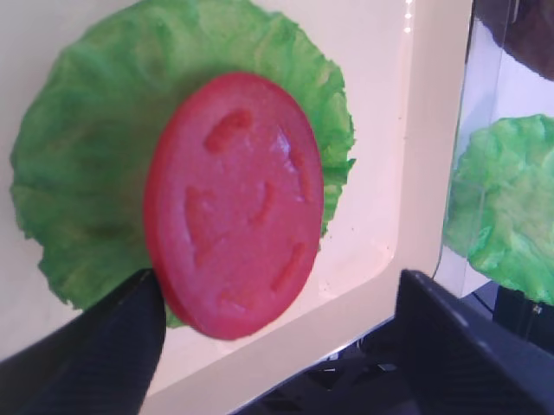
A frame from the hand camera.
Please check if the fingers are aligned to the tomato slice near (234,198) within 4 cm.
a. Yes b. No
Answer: a
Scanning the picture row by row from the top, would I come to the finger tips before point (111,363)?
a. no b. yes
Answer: b
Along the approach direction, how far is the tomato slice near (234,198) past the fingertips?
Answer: 0.7 cm
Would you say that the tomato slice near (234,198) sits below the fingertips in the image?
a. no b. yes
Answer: a
